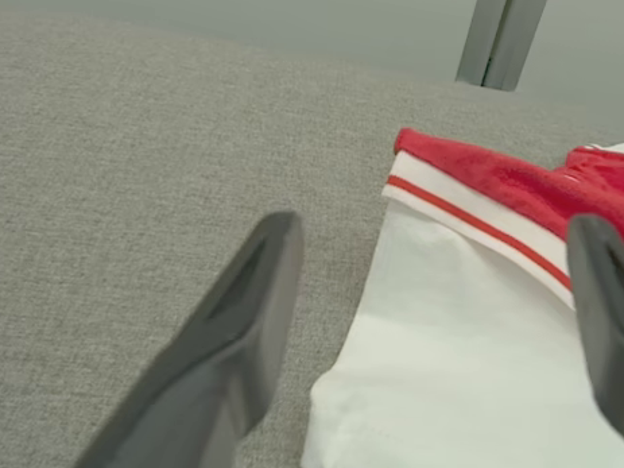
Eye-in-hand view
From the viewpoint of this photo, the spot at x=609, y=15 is 68.3cm away.
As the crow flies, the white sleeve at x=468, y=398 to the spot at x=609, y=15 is 62.8cm.
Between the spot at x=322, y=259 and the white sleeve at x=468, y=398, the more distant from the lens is the spot at x=322, y=259.
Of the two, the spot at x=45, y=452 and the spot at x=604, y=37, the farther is the spot at x=604, y=37.
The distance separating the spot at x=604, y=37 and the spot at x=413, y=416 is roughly 64.8cm.
